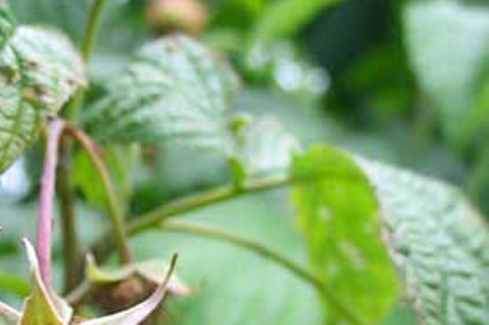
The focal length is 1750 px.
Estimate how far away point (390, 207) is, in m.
0.177
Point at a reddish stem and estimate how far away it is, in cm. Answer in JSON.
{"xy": [47, 198], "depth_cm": 16.2}
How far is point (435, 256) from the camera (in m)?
0.179
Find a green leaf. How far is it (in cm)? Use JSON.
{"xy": [463, 313], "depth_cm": 17.9}
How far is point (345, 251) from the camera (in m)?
0.208
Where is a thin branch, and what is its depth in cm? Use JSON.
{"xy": [300, 273], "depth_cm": 19.4}
